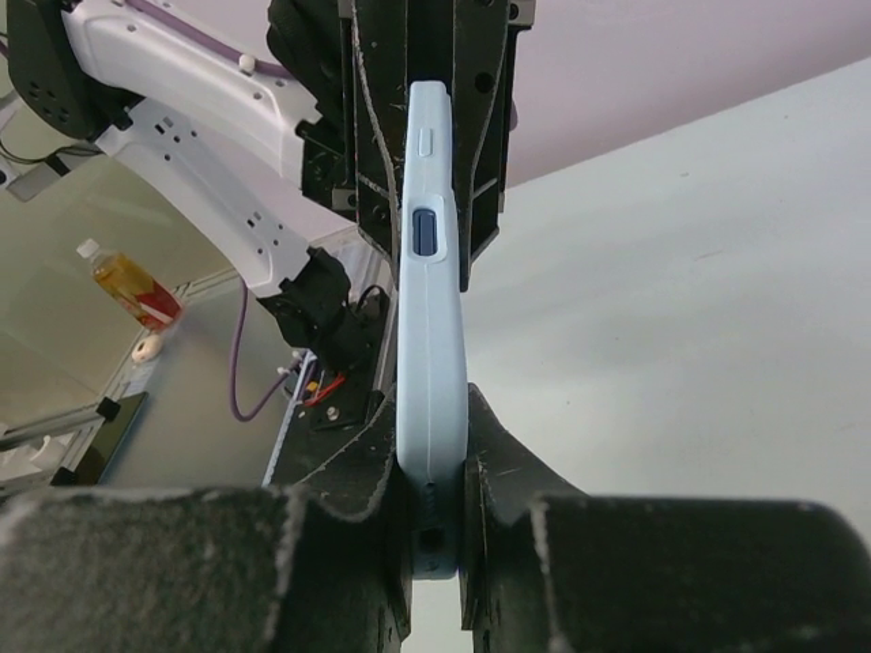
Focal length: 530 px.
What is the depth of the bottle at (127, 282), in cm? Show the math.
Real size: about 6.4 cm
Opposite edges: (114, 297), (141, 268)
Apparent size = sqrt((141 - 114)^2 + (297 - 268)^2) = 40 px
Depth = focal length * real size / apparent size = 530 * 6.4 / 40 = 84.8 cm
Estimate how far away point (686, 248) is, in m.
0.521
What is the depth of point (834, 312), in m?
0.409
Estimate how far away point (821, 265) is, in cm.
44.1
